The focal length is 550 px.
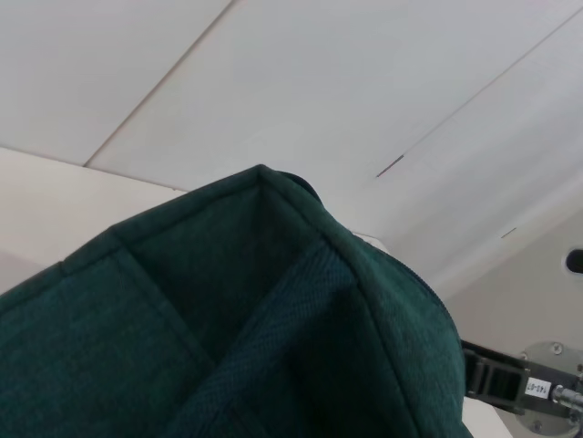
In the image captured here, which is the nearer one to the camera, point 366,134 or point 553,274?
point 366,134

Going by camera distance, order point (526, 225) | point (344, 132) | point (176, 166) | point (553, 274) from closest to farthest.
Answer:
point (176, 166), point (344, 132), point (526, 225), point (553, 274)

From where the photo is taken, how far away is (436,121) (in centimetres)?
66.3

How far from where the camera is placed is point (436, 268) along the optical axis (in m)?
1.330

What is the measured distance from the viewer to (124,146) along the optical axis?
0.436 m

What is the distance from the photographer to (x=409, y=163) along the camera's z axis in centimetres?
72.8

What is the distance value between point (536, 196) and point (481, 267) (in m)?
0.439

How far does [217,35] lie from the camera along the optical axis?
1.263 feet

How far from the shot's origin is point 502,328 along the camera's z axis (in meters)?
1.759

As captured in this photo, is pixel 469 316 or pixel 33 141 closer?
pixel 33 141

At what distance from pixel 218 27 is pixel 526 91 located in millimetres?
490

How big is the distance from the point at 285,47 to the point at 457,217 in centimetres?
71.4

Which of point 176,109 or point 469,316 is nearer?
point 176,109

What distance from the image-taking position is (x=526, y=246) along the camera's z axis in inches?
66.59

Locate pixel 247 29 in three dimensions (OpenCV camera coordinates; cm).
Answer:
(-2.7, -13.5, 39.4)

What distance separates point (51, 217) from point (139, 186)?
113 mm

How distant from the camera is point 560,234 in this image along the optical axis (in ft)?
5.476

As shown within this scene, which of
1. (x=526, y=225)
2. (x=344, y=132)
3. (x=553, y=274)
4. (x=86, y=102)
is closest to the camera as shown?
(x=86, y=102)

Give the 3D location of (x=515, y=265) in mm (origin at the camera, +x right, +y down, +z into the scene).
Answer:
(709, 134, 1729)

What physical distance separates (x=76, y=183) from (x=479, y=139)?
0.558m

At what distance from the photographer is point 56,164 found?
0.413 meters

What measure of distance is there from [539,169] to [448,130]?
436 mm

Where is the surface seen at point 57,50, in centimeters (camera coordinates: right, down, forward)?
(-13.6, -10.2, 33.5)
